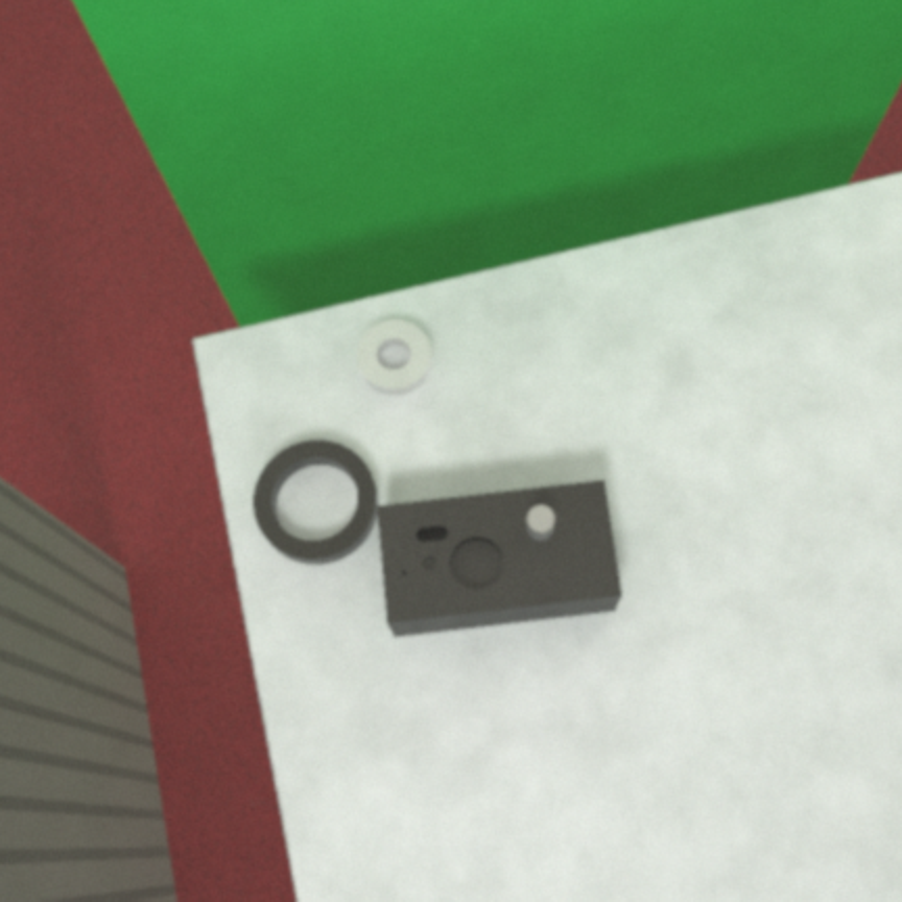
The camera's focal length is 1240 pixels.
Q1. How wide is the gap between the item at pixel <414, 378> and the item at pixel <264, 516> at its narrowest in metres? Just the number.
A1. 0.065

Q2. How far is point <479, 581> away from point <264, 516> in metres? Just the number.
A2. 0.205

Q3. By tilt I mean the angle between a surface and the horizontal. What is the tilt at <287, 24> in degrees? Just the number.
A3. 90

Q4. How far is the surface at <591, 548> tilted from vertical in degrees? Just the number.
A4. 90

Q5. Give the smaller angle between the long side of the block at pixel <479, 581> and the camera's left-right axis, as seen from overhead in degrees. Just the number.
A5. 6

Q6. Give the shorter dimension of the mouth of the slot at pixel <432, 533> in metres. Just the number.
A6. 0.013

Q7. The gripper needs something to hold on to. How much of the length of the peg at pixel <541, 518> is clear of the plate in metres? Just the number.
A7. 0.030

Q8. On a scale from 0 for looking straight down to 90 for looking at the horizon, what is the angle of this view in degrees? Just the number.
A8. 17

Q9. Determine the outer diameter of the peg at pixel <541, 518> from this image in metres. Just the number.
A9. 0.022

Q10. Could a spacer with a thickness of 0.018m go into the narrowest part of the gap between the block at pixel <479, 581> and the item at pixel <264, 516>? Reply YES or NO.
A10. NO

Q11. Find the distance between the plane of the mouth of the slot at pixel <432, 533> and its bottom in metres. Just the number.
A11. 0.021

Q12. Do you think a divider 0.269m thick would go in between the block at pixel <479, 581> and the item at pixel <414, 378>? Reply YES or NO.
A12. NO

